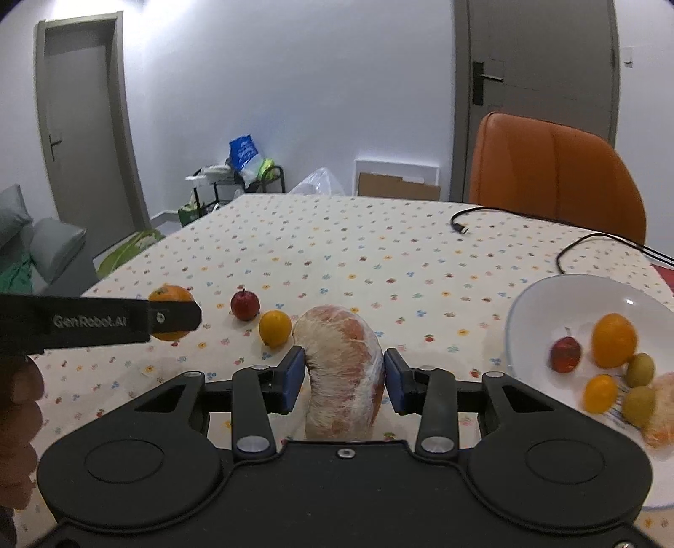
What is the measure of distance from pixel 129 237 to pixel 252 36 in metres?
1.954

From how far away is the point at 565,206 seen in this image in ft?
1.746

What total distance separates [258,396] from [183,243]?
37.7 cm

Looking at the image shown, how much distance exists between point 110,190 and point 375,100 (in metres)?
2.233

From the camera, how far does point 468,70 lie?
3.932 feet

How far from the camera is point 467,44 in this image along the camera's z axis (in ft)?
3.688

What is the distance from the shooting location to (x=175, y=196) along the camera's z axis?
2309 mm

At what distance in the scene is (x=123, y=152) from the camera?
77.72 inches

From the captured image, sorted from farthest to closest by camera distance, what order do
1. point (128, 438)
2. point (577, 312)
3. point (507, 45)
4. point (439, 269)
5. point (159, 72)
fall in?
point (159, 72), point (507, 45), point (439, 269), point (577, 312), point (128, 438)

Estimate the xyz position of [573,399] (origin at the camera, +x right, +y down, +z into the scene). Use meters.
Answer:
(0.149, 0.079, 0.156)

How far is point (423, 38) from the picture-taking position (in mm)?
1191

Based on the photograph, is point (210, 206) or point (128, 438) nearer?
point (128, 438)

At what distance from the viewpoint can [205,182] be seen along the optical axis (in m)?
1.831

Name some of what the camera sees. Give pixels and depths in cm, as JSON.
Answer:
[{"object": "small yellow-orange citrus", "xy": [275, 328], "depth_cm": 21.8}, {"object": "white bowl", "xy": [535, 304], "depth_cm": 19.8}, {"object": "small red apple", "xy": [244, 305], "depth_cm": 24.3}]

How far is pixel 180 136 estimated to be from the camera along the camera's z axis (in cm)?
197.6

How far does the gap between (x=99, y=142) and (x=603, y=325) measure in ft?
9.772

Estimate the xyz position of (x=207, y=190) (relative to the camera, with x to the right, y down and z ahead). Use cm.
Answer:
(-98.8, -63.3, 202.5)
